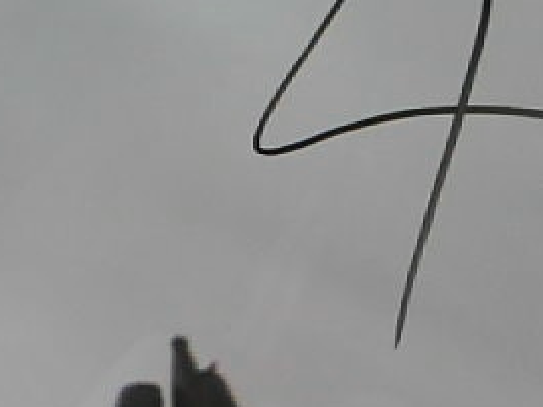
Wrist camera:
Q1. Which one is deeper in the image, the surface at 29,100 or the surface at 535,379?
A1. the surface at 29,100

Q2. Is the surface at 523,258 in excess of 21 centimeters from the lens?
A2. yes

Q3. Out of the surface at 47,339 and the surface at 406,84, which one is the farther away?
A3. the surface at 47,339

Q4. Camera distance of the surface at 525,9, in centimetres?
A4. 35.1 centimeters

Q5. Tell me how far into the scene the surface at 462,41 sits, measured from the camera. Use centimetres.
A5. 36.1 centimeters

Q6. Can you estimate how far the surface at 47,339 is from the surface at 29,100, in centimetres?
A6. 11.0 centimeters

